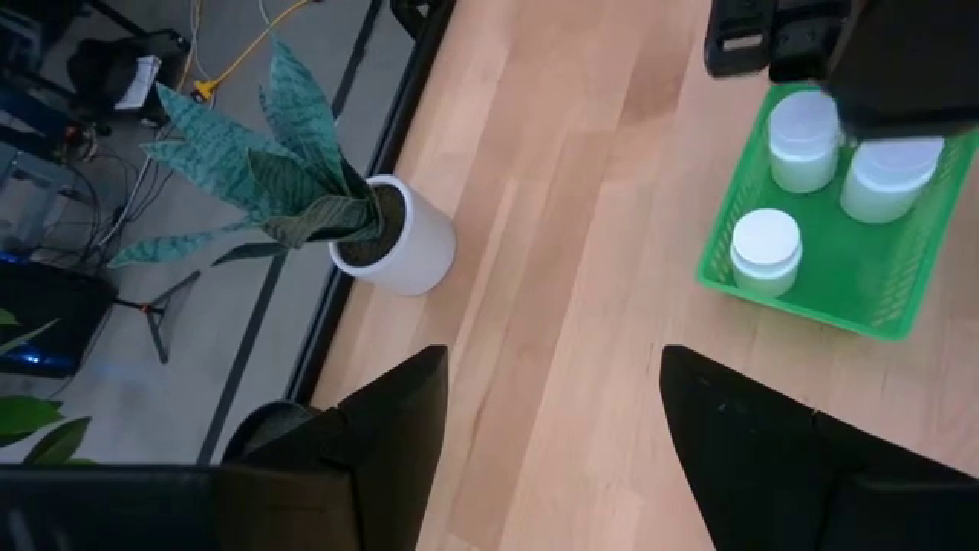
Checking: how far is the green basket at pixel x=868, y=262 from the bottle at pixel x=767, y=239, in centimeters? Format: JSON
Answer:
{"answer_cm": 9.4}
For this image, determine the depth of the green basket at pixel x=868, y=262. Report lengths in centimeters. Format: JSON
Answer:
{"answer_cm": 32.5}
